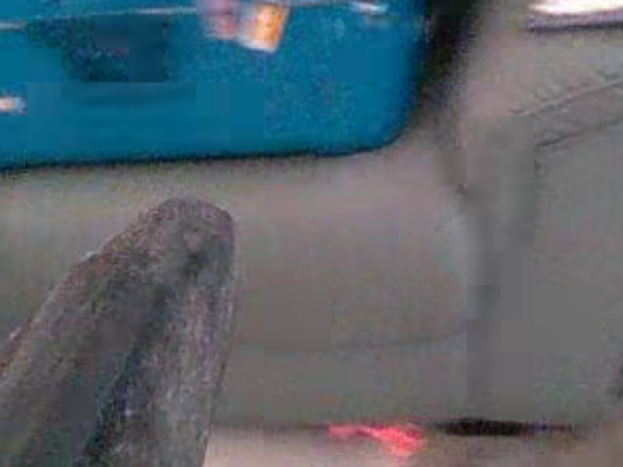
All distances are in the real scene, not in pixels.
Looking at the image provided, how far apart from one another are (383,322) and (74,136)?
39.0 centimetres

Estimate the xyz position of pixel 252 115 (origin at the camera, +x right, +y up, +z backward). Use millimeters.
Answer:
(-59, 123, -895)

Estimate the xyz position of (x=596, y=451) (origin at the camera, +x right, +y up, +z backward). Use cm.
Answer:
(35.7, -27.1, -106.0)

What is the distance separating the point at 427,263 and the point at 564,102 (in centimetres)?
21.7

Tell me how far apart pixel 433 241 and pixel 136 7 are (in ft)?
1.239

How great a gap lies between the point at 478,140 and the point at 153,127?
349mm

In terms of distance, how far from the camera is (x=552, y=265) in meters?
0.894

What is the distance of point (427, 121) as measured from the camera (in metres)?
0.897

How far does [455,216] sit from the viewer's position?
2.821 ft

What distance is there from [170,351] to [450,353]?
36.53 inches

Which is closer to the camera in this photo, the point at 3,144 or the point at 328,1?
the point at 328,1

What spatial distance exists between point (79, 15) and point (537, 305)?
0.567m

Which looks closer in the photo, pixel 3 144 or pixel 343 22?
pixel 343 22

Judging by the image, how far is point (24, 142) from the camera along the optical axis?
97.7cm

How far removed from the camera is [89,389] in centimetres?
6.8

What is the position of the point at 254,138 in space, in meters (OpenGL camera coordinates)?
(-0.058, 0.101, -0.910)

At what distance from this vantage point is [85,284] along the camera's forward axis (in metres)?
0.079

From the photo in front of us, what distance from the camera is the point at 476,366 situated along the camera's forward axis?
1.003 m

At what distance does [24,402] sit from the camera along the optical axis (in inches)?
2.63

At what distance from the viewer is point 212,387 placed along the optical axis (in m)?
0.101

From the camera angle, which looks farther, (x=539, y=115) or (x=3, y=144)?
(x=3, y=144)
